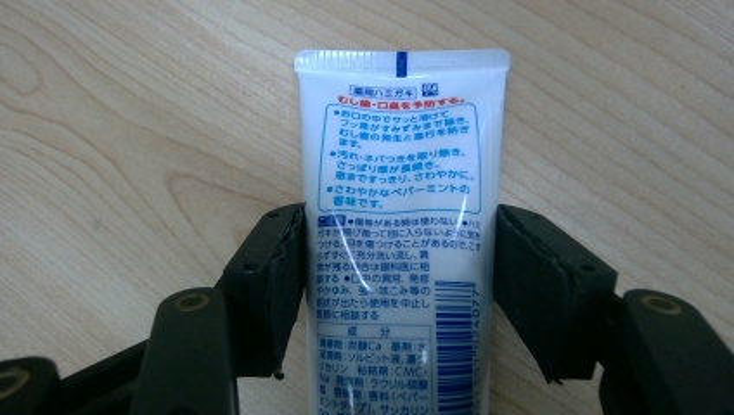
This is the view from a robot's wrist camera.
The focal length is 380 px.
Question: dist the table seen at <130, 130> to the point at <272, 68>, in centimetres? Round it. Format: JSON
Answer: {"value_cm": 5}

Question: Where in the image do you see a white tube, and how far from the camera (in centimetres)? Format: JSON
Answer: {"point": [399, 227], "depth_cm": 9}

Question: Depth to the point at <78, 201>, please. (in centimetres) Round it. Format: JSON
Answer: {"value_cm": 12}

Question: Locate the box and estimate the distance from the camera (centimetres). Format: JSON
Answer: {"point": null, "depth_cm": null}

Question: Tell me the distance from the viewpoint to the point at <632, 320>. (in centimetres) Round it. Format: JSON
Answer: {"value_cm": 6}

